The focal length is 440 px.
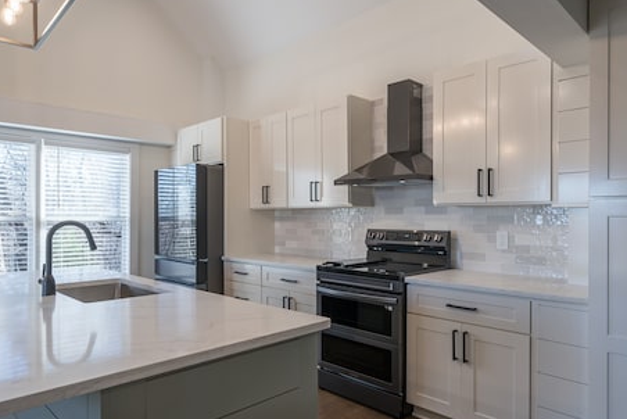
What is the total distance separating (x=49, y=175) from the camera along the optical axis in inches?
174

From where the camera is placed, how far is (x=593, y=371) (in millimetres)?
1946

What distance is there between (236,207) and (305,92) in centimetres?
134

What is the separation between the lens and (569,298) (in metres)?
2.05

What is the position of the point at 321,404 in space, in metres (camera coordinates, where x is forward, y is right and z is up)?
(3.02, 0.06, -1.36)

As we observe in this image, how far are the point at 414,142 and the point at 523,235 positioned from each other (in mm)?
1039

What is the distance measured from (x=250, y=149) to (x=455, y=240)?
232 cm

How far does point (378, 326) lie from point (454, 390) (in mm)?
615

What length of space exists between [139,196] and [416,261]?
10.7ft

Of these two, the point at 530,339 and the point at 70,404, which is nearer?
the point at 70,404

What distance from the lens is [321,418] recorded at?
9.25 feet

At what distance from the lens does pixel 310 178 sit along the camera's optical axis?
12.7 feet

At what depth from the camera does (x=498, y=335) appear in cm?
233

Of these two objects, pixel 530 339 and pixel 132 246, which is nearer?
pixel 530 339

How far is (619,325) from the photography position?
1875 mm

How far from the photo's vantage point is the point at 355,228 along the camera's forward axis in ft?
12.7

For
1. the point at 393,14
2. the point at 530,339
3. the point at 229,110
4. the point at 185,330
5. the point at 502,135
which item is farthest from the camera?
the point at 229,110

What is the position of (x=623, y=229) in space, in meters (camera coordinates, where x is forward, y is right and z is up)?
(1.87, 1.39, -0.09)

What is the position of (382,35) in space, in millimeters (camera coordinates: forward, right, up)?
(3675, 589, 1472)

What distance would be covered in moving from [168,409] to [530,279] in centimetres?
225

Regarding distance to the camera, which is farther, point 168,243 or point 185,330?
point 168,243

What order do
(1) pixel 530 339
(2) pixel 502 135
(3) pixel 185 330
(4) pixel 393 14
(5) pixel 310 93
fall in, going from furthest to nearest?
1. (5) pixel 310 93
2. (4) pixel 393 14
3. (2) pixel 502 135
4. (1) pixel 530 339
5. (3) pixel 185 330

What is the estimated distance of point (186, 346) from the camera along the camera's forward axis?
126 cm
